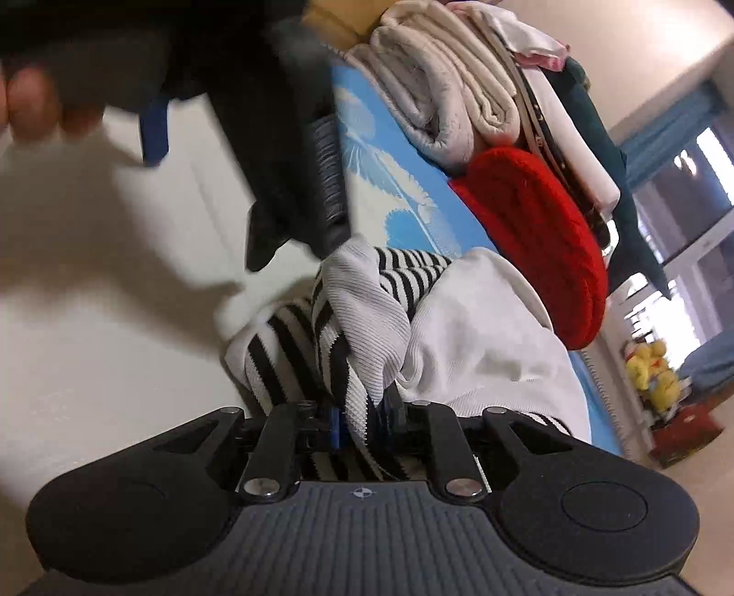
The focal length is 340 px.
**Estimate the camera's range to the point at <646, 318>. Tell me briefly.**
Looks like 66.4 in.

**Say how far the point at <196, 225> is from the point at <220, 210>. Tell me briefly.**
Roughly 1.1 in in a straight line.

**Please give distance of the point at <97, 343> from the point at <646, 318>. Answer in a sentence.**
That's roughly 98.4 in.

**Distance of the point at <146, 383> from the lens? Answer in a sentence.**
It's 5.0 in away.

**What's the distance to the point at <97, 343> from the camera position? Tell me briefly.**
Roughly 4.6 in from the viewpoint.

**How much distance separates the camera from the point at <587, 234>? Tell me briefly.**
About 27.9 in from the camera.

